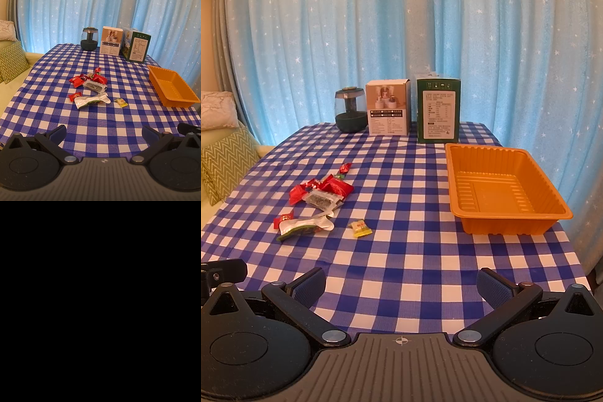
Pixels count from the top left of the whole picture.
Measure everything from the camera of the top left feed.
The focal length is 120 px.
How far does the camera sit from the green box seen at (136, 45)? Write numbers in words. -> twenty-four inches
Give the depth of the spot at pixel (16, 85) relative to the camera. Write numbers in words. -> thirty-five inches
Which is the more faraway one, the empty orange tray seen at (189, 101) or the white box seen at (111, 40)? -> the white box
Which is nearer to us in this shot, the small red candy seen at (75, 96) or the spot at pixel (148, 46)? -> the small red candy seen at (75, 96)
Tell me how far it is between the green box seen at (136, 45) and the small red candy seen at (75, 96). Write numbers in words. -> twenty inches
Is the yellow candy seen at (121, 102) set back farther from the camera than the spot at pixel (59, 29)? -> no
